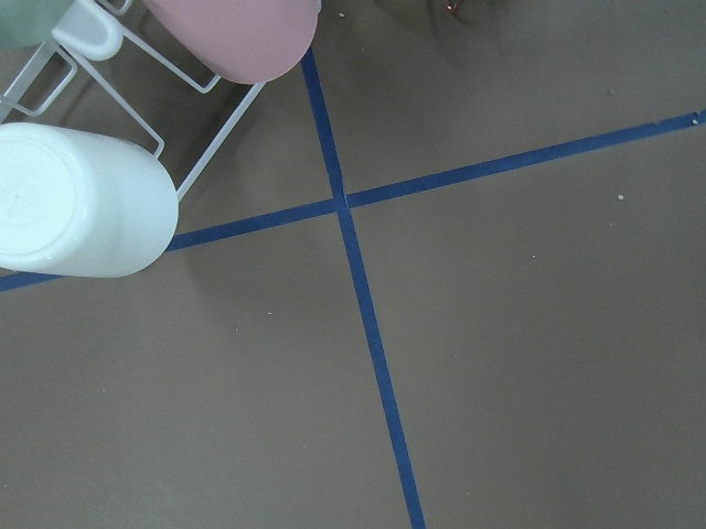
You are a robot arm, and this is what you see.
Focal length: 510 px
[request] Do you think the point at (501, 68) or the point at (47, 238) is closer to the camera?
[reply] It's the point at (47, 238).
[request] Less than 0.2 metres between the lens and the point at (659, 443)? Write 1 for yes and 0 for no.
[reply] 0
[request] Estimate how far from the lens the point at (218, 371) is. I need it in meters.
[reply] The point at (218, 371) sits about 0.36 metres away.
